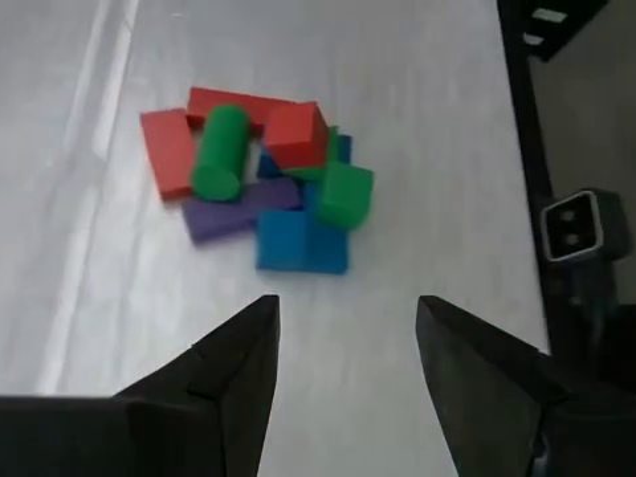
[INFO] the surface at (509, 76) z distance from camera (cm): 39.6
[INFO] the surface at (343, 343) camera range (cm): 27.3
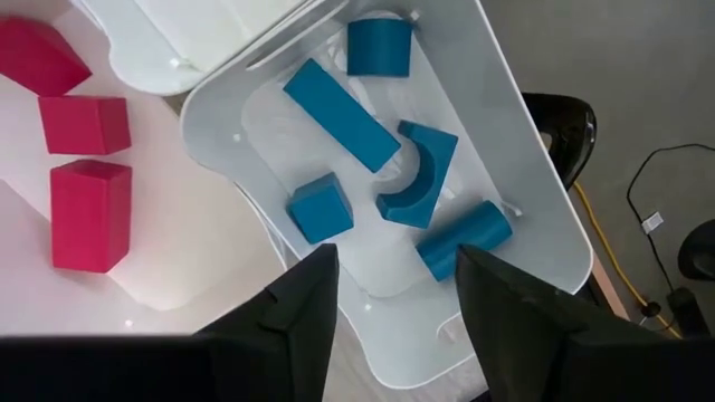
[INFO] the surface at (125, 303) z distance from camera (cm): 25.1
[INFO] the surface at (378, 78) camera range (cm): 22.9
